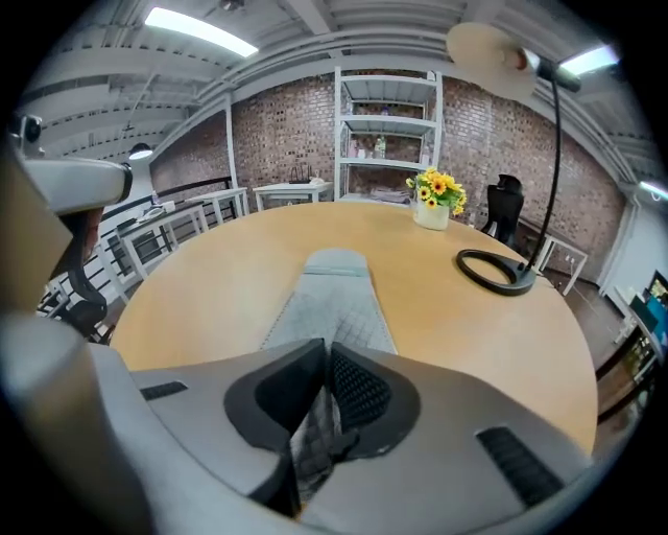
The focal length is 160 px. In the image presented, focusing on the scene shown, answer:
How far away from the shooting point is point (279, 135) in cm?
210.3

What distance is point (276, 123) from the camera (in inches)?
79.18

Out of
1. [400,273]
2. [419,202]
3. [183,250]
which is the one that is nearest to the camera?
[400,273]

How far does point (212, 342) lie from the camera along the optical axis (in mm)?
141

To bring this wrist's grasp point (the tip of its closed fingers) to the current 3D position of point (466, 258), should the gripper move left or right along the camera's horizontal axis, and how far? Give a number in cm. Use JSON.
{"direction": "right", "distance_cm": 32.2}

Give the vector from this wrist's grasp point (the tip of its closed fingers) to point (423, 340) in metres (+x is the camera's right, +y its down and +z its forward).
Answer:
(0.112, 0.034, 0.041)

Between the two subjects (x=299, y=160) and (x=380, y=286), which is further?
(x=299, y=160)

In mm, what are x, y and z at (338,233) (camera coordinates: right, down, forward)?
(29, -74, 412)

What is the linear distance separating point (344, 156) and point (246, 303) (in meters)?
2.444

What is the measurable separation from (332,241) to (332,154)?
2.276 meters

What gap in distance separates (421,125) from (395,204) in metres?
0.861

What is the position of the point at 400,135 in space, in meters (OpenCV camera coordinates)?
(0.937, -1.627, 1.605)

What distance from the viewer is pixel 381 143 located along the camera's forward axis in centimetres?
138.5

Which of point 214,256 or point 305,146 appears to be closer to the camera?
point 214,256

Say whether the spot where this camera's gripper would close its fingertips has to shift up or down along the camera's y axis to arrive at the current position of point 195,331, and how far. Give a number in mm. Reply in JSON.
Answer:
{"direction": "down", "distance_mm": 33}

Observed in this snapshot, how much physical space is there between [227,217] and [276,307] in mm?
3559

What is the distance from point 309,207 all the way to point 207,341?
25.13 inches

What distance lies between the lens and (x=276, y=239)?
1.236 ft

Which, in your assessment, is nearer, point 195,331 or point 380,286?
point 195,331

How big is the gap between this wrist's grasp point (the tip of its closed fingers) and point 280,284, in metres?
0.143

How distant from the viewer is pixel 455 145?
1445 mm

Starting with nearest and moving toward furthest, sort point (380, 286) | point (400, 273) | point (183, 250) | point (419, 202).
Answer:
point (380, 286)
point (400, 273)
point (183, 250)
point (419, 202)

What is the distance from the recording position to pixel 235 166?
261.2 cm

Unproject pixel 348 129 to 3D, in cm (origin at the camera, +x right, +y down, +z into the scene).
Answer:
(26.8, -173.7, 170.1)

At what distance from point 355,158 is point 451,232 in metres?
1.384

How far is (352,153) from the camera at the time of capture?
1480 mm

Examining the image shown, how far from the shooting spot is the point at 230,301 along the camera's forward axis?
197mm
